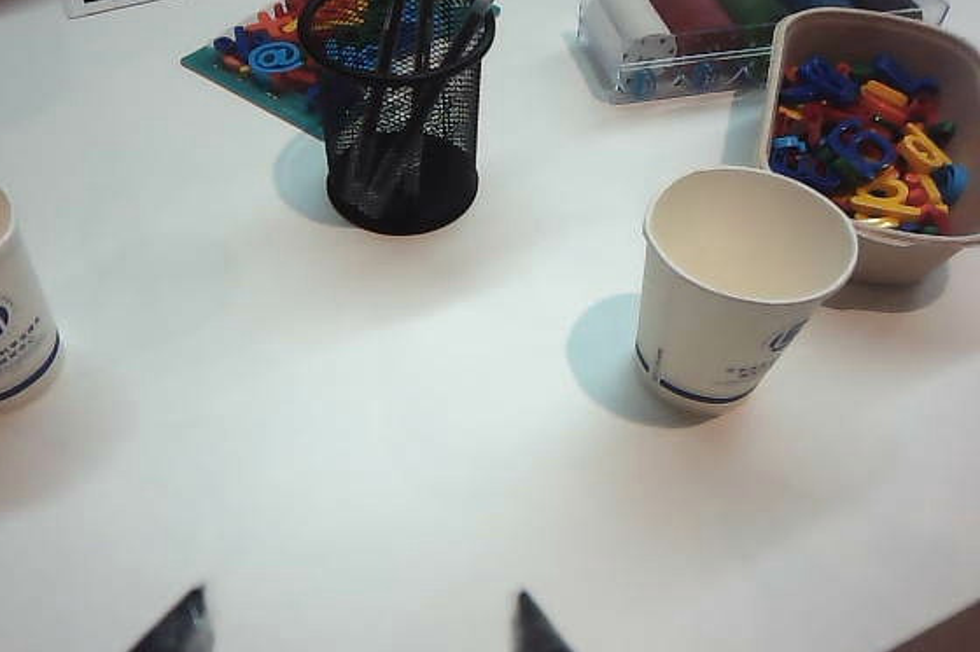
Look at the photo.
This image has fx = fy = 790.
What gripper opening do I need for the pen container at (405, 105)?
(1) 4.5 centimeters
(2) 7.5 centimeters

2

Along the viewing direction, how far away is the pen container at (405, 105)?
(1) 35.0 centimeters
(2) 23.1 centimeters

1

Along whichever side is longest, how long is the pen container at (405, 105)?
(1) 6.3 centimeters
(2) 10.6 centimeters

2

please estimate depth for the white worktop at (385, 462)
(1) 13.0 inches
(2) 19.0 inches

1

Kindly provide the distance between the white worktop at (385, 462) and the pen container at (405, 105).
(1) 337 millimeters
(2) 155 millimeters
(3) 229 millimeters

2

